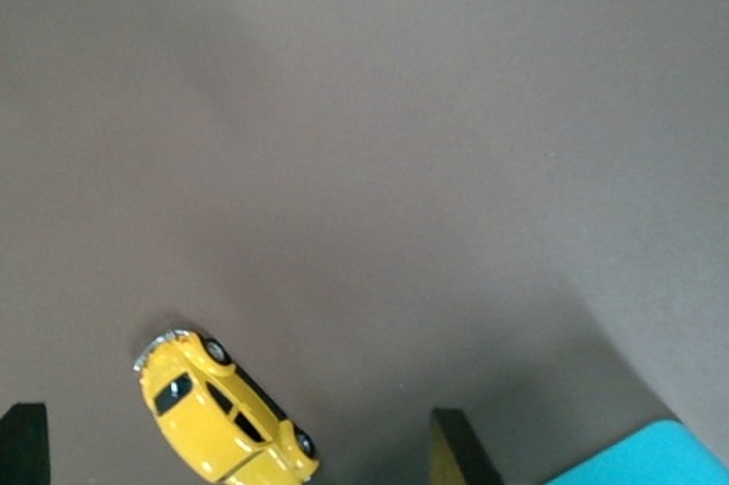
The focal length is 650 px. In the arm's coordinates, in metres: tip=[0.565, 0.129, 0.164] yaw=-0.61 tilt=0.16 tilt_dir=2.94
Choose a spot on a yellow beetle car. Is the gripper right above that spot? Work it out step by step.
Yellow beetle car: pixel (219, 418)
Going straight down, the gripper lands at: (313, 243)
Error right in the image ≈ -0.043 m
Error up in the image ≈ -0.081 m
Image right, in the arm's axes = (cos(yaw), sin(yaw)) = (cos(-0.61), sin(-0.61)) = (0.820, -0.573)
Image up, in the arm's axes = (-sin(yaw), cos(yaw)) = (0.573, 0.820)
Move = error right × image right + error up × image up = -0.043 × (0.820, -0.573) + (-0.081) × (0.573, 0.820) = (-0.082, -0.042) m
New position = tip + move = (0.565, 0.129) + (-0.082, -0.042) = (0.483, 0.087) m
Distance to move = √((-0.082)² + (-0.042)²) = 0.092 m
Lined up (within 0.02 m)? 0.092 ≥ 0.02, so no
